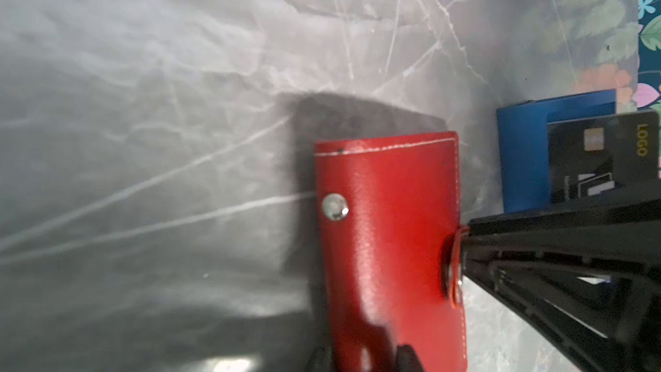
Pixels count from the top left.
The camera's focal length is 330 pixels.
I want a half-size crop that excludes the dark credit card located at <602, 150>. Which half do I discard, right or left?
Right
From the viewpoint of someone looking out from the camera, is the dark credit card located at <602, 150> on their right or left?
Right
